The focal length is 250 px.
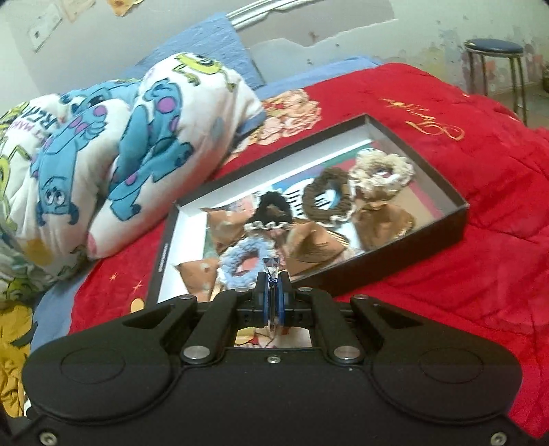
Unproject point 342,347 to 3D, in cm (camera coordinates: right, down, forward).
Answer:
(1.8, 3.3, 5.7)

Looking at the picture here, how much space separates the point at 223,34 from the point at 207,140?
0.763m

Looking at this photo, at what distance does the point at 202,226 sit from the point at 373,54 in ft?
3.522

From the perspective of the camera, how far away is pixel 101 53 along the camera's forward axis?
818mm

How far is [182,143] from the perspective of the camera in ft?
1.270

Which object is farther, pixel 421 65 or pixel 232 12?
pixel 421 65

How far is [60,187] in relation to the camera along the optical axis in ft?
1.170

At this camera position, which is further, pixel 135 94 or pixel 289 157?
pixel 135 94

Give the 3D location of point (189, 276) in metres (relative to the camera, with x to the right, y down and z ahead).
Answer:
(-0.081, 0.059, 0.234)

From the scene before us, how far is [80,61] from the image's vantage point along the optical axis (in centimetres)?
81.6

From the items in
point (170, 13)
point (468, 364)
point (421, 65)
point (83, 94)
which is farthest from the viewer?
point (421, 65)

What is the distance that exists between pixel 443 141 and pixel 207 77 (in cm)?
41.7

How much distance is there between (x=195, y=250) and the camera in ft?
1.060

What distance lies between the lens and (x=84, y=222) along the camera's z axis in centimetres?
40.9

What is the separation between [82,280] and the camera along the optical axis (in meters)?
0.443

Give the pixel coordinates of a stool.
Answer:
[495, 47]

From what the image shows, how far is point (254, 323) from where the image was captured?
0.092m

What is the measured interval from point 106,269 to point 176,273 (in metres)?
0.213
